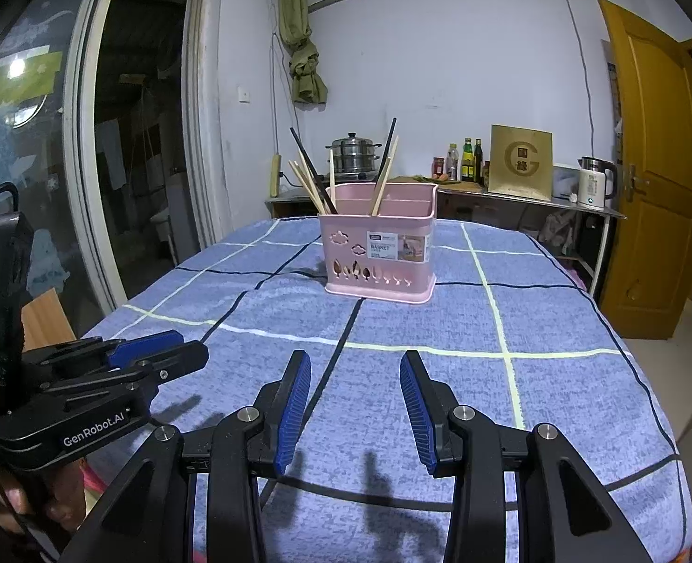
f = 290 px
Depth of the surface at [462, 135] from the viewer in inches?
55.2
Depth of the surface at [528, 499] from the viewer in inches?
1.9
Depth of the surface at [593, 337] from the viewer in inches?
9.2
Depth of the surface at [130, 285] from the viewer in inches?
89.0
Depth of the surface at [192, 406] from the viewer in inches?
8.4
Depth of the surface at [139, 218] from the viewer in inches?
111.0
